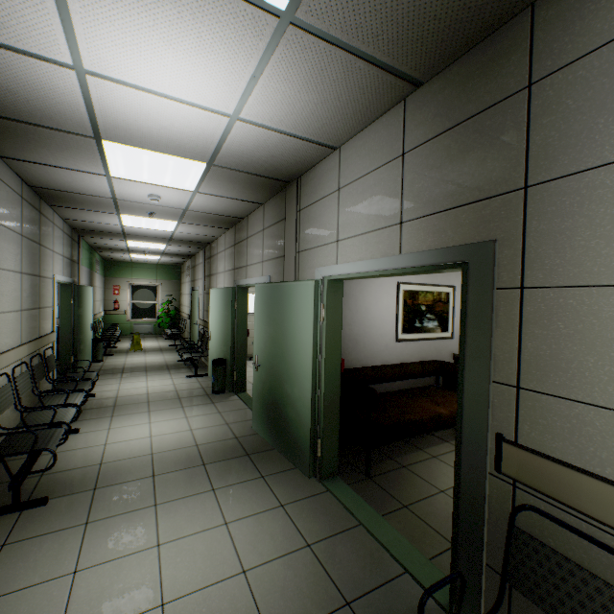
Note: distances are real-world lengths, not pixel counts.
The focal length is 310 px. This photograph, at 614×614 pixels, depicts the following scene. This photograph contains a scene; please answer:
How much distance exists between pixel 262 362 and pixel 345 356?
1.12m

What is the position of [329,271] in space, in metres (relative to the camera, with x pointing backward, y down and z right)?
(-2.98, -0.34, 0.22)

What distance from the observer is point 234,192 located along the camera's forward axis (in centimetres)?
418

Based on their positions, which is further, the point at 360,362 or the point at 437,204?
the point at 360,362

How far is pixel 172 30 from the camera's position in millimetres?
1658

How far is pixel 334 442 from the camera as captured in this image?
10.4 ft

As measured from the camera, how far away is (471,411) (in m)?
1.69

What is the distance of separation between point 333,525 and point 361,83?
131 inches

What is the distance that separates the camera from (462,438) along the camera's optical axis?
1732 mm

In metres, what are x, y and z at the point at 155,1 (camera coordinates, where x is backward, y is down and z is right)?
(-1.50, -1.49, -0.74)

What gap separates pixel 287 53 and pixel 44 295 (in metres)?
5.33

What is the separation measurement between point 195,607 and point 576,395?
93.0 inches

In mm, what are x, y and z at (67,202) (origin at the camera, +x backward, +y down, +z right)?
(-4867, -1650, -3795)

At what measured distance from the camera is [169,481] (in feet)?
10.1

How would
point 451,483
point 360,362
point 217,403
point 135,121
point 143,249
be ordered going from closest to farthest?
point 135,121
point 451,483
point 360,362
point 217,403
point 143,249

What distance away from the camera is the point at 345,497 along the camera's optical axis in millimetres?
2855

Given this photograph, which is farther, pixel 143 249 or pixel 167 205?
pixel 143 249

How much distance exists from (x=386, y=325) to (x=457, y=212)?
2791 millimetres

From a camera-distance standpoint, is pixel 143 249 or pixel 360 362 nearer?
pixel 360 362

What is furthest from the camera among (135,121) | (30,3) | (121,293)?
(121,293)

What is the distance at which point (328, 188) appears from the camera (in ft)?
10.1

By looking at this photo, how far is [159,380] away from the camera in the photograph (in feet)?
22.1

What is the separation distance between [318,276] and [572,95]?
7.15ft
